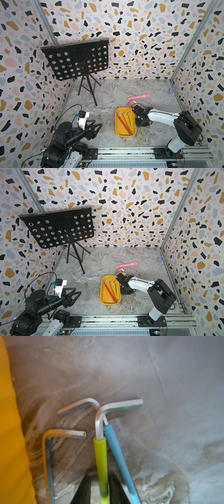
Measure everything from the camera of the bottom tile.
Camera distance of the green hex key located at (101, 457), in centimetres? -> Close to 7.5 cm.
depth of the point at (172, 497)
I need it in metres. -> Its depth is about 0.110 m.
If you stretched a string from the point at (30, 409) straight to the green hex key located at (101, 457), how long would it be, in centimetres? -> That's roughly 5.9 cm.
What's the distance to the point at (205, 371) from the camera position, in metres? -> Estimated at 0.072 m.
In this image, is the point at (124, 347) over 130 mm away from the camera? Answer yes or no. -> no
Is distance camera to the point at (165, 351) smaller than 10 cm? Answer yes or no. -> yes
